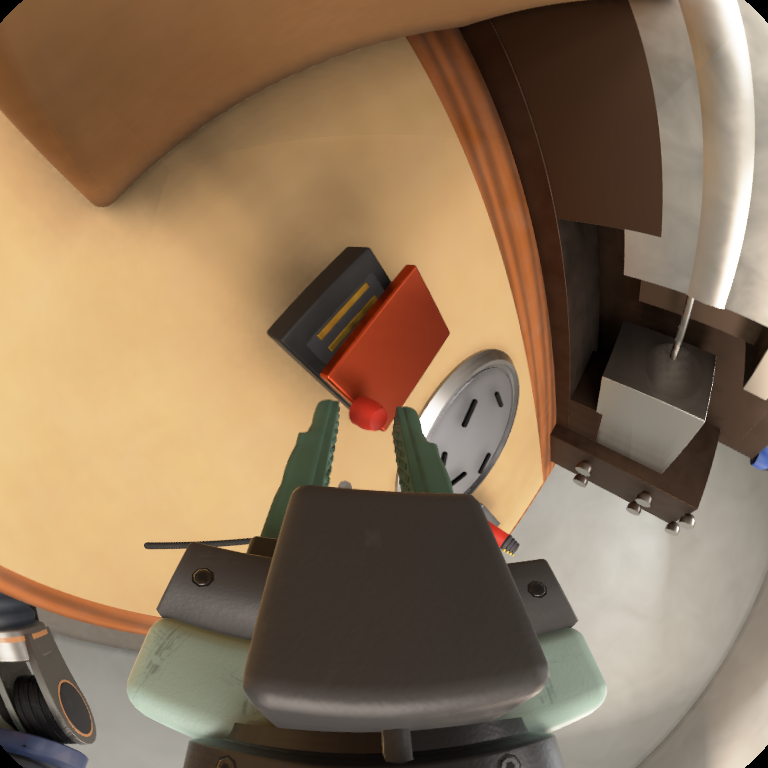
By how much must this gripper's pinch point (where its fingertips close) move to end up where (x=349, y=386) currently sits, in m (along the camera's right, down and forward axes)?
(-0.008, -0.017, -0.010)

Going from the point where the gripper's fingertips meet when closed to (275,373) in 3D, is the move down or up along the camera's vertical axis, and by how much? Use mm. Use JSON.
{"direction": "up", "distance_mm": 25}

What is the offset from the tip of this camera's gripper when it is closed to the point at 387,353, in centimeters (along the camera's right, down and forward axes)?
(1.1, -3.4, 0.2)

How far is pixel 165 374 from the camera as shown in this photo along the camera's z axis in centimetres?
15.3

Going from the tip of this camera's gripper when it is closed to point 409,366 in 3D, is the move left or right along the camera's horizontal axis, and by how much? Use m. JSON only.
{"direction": "right", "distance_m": 0.024}

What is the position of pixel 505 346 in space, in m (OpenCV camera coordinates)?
(0.163, -0.050, 0.403)

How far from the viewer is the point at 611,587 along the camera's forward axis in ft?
4.88

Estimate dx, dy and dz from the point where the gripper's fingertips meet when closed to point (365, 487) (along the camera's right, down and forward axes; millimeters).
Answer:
(-9, 87, 143)

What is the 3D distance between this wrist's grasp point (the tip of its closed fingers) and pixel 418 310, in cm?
6.7

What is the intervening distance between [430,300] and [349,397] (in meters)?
0.07

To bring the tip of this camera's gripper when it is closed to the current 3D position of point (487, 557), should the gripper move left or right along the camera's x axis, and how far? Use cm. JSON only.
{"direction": "right", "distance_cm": 2.3}

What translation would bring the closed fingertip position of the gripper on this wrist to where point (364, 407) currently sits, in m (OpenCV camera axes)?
(0.000, -0.006, -0.012)

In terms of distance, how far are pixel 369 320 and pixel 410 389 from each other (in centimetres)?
5.6

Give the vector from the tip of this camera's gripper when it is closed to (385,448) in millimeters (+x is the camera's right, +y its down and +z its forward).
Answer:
(11, 46, 141)

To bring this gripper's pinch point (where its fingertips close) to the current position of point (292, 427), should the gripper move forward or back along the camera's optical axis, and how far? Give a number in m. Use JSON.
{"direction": "forward", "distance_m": 0.059}

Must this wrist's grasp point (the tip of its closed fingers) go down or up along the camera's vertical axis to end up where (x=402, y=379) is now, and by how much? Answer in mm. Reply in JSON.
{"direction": "up", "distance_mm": 20}

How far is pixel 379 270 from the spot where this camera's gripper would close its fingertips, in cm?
8.1

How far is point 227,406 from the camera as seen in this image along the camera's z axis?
7.36 inches

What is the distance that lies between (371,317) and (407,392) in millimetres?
56

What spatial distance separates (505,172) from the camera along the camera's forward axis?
0.956 ft
